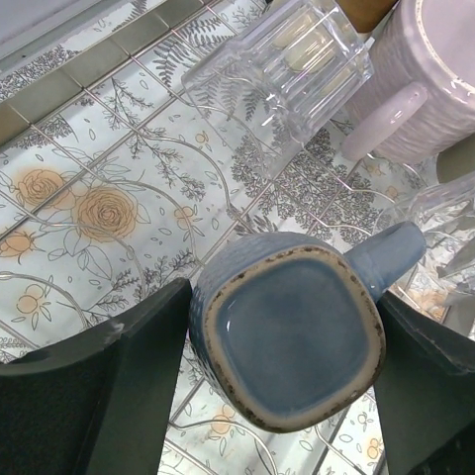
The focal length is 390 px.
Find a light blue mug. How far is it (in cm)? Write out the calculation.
Position in the image: (287, 336)
Edges: (303, 235), (317, 422)
Size in pixels = sqrt((317 - 303)^2 + (422 - 235)^2) = 188 px
Actual size ≈ 4.9 cm
Distance = focal length * actual size / size in pixels = 390 * 4.9 / 188 = 10.2 cm
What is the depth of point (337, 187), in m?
0.335
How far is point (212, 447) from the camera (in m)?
0.238
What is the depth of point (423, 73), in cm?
22.6
